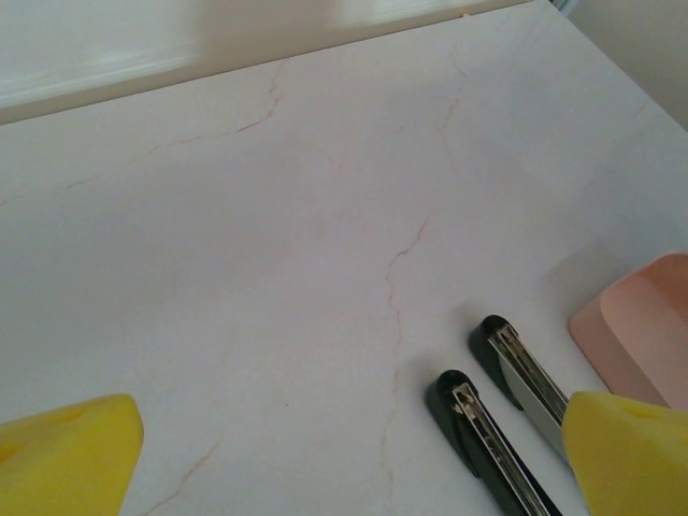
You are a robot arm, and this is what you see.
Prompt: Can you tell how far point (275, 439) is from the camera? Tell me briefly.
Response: The camera is 25.7 centimeters from point (275, 439).

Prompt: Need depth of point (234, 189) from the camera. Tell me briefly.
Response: It's 32.9 centimeters away.

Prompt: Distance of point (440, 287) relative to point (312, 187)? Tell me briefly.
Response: Roughly 13.1 centimeters.

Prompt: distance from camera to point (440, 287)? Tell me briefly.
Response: About 33.3 centimeters.

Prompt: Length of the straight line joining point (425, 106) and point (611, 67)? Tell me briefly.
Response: roughly 31.0 centimeters

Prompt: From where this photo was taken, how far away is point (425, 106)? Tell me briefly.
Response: I'd say 42.5 centimeters.

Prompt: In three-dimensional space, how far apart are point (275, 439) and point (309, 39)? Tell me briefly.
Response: Close to 37.5 centimeters.

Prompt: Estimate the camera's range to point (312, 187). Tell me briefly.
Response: It's about 34.7 centimeters away.

